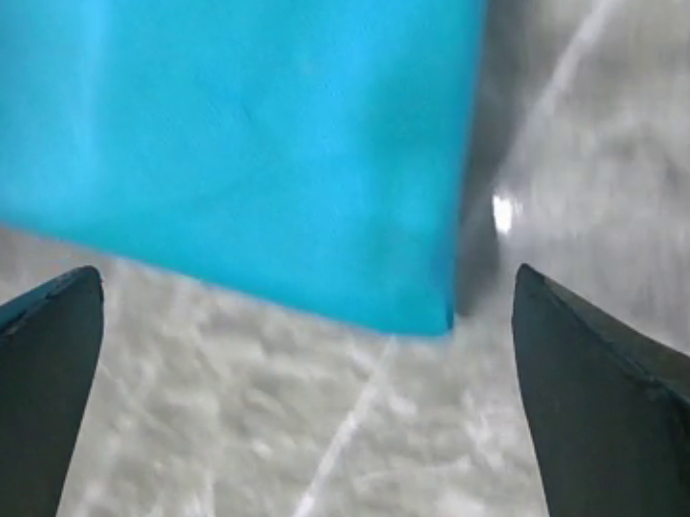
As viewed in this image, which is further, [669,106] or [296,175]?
[296,175]

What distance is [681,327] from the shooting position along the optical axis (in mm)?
205

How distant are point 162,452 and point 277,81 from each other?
171 millimetres

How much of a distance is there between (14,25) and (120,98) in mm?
54

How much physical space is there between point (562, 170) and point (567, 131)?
0.011m

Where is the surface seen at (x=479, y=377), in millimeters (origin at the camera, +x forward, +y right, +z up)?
(236, 41, -36)

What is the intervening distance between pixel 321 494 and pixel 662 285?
0.471 ft

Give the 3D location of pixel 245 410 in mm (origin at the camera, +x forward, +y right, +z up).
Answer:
(284, -37, -56)

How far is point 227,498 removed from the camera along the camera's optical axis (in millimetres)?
303

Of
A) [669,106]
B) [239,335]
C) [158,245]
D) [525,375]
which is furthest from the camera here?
[239,335]

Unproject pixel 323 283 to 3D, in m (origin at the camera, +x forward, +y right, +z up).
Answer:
(0.227, -0.006, -0.007)

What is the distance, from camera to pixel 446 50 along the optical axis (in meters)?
0.194

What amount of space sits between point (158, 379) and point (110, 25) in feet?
0.456

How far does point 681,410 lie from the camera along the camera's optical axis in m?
0.082

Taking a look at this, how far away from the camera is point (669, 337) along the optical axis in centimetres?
20.7

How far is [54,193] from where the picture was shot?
263mm

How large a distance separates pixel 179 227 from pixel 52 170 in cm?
5.5

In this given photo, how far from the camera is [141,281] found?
287mm

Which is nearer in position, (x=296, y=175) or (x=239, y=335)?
(x=296, y=175)

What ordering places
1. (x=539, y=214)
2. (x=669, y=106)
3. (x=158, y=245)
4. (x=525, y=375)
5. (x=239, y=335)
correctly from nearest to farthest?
1. (x=525, y=375)
2. (x=669, y=106)
3. (x=539, y=214)
4. (x=158, y=245)
5. (x=239, y=335)

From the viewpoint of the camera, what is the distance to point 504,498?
24.7 cm

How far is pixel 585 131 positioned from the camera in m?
0.198
